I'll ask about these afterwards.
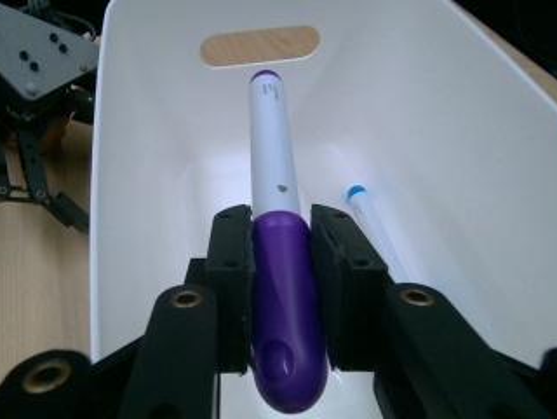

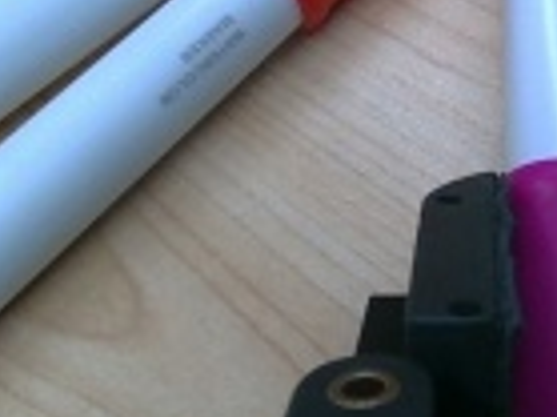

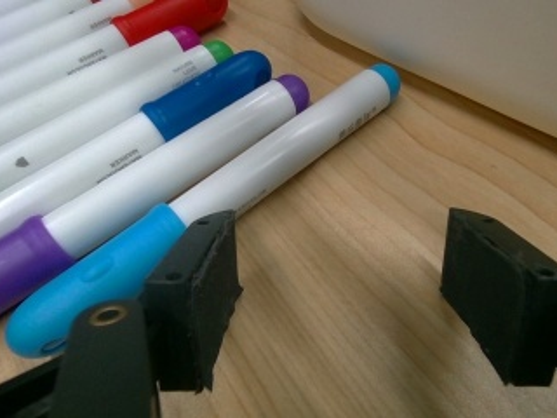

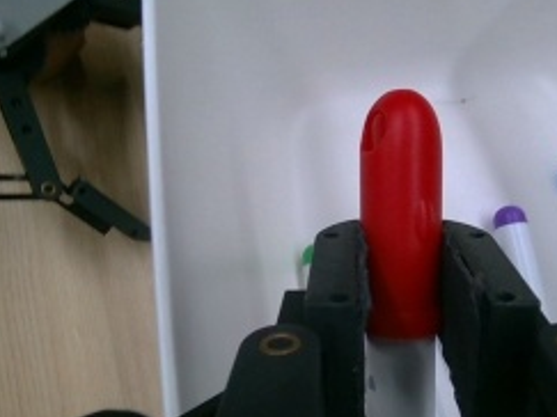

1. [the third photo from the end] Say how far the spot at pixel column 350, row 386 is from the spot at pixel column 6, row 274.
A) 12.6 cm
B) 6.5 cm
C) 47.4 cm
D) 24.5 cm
B) 6.5 cm
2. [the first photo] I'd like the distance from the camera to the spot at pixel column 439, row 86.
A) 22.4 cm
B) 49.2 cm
A) 22.4 cm
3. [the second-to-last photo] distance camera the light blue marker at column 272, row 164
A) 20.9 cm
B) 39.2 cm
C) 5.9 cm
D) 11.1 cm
D) 11.1 cm
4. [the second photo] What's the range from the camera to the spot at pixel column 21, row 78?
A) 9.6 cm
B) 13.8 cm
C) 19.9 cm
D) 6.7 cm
B) 13.8 cm
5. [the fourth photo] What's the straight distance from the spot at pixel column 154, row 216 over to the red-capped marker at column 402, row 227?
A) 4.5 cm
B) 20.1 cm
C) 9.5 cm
A) 4.5 cm
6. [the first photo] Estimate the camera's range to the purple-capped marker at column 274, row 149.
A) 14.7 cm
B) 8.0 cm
A) 14.7 cm
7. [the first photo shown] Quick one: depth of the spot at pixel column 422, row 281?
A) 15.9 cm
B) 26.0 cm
B) 26.0 cm
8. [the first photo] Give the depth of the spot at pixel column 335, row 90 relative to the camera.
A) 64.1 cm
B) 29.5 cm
B) 29.5 cm
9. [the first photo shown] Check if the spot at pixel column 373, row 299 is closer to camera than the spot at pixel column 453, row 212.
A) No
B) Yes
B) Yes
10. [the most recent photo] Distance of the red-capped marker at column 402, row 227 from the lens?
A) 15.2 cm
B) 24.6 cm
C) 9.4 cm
C) 9.4 cm
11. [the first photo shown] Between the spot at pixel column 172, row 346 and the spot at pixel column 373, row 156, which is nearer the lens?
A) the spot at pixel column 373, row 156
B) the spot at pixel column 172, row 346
B) the spot at pixel column 172, row 346
